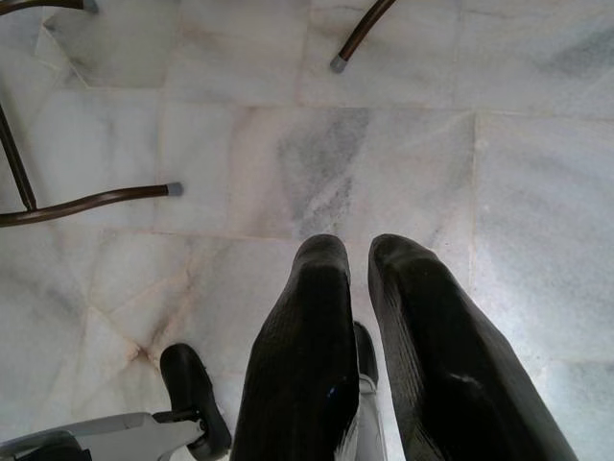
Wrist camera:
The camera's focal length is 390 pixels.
Tell me how far into the scene pixel (325, 74) sits, measured from the camera. I need it in inches.
28.6 in.
Is pixel (546, 315) nearer to the camera than pixel (115, 256), or the other way round?
Pixel (546, 315).
For pixel (471, 199) and pixel (150, 26), which is farther from the camera?
Pixel (150, 26).
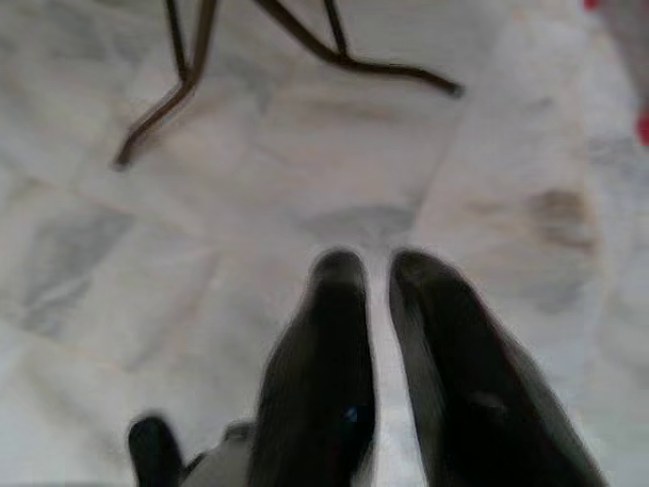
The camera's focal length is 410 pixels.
Tell me how far into the scene pixel (88, 345) sits, measured from the camera. I need it in inches.
26.8 in.
Is pixel (130, 100) nearer to the camera than pixel (593, 239), or the other way round?
Pixel (593, 239).
